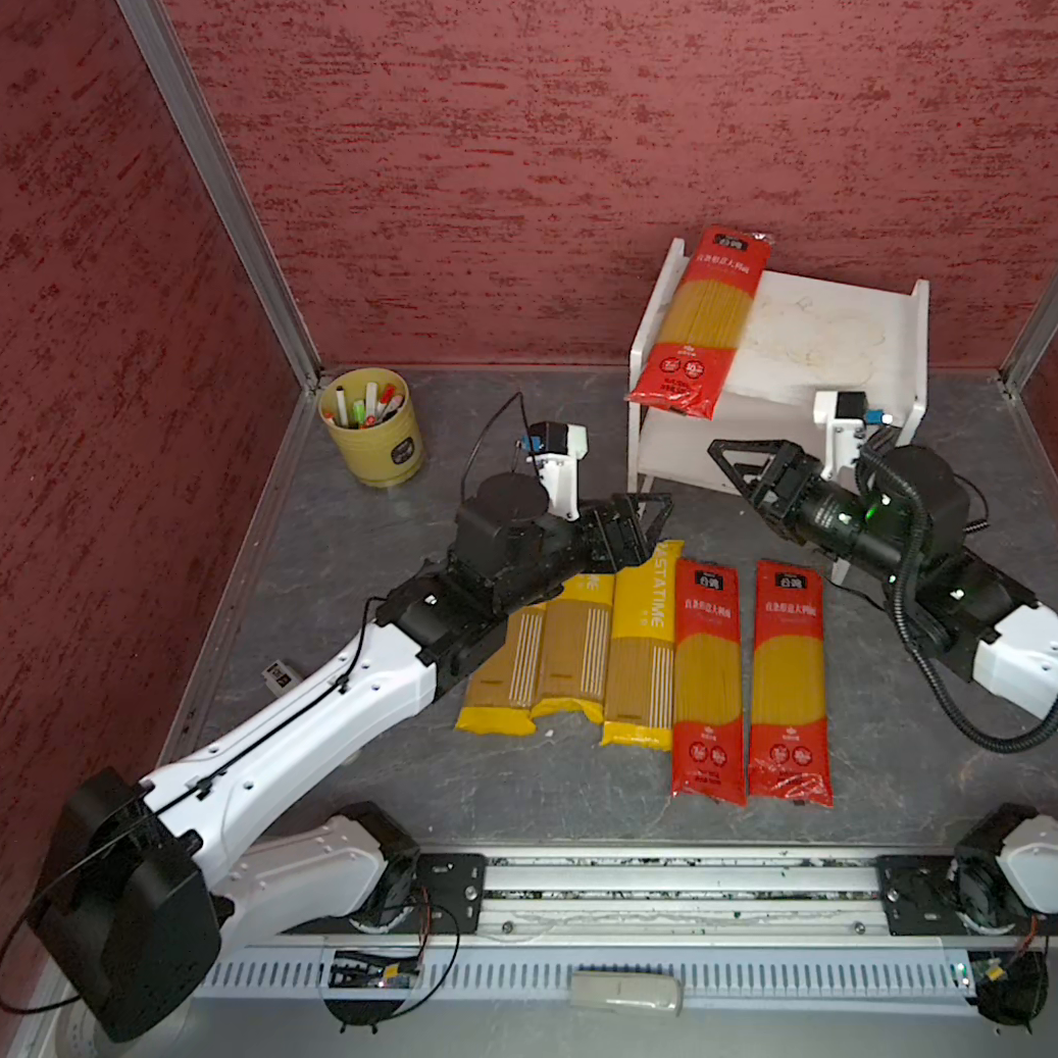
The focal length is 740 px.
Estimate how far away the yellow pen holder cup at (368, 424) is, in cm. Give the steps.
Actual size ≈ 16.0 cm
Opposite edges: (364, 367), (371, 482)
Size in pixels = √((371 - 364)² + (482 - 367)²) = 115 px
Depth = focal length × actual size / size in pixels = 740 × 16.0 / 115 = 103.0 cm
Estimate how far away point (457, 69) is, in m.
0.878
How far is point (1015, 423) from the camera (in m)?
1.220
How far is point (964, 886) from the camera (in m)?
0.674
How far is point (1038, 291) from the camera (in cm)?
113.7
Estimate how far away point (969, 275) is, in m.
1.120
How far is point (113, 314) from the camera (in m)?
0.797
